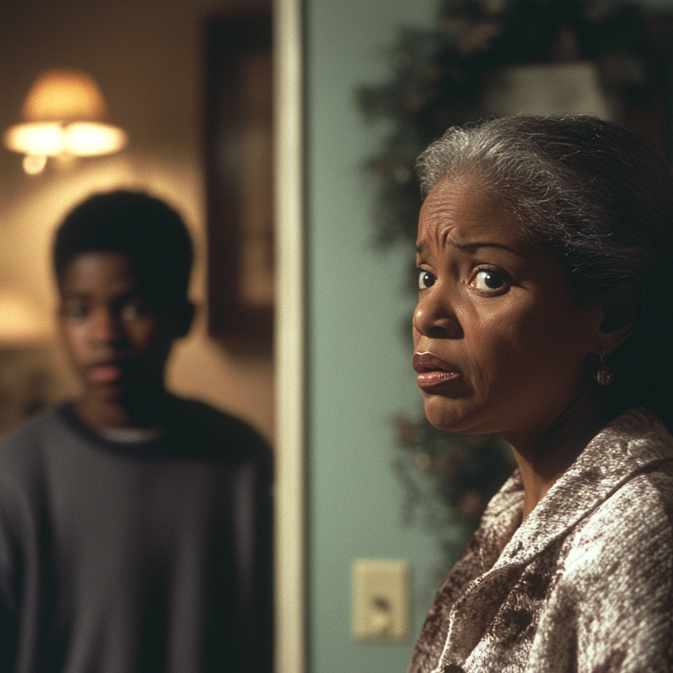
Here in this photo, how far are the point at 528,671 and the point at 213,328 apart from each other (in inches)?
28.6

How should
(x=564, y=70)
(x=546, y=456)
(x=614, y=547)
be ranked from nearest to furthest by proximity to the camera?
(x=614, y=547)
(x=546, y=456)
(x=564, y=70)

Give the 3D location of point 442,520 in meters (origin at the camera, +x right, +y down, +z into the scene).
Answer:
(0.15, 0.27, 1.13)

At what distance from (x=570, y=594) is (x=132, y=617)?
2.55ft

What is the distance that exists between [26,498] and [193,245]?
1.55ft

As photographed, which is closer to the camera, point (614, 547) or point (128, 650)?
point (614, 547)

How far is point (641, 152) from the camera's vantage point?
0.65m

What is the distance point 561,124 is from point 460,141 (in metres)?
0.09

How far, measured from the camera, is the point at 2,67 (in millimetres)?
1225

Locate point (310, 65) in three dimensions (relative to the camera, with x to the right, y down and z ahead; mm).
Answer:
(-38, -399, 1173)

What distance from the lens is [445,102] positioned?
113cm

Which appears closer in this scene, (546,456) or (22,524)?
(546,456)

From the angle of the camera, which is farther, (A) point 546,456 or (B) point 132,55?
(B) point 132,55

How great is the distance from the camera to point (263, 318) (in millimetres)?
1169

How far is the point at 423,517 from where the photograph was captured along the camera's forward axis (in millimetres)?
1134

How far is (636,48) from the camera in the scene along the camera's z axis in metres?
1.10

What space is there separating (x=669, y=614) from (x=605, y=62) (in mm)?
811

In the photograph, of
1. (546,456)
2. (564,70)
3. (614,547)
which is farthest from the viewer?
(564,70)

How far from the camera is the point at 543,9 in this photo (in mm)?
1122

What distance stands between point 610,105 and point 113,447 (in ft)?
2.85

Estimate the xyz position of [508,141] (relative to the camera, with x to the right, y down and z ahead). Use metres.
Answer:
(0.14, -0.16, 0.66)

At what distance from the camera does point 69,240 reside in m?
1.18

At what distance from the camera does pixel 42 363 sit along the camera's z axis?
3.97 ft
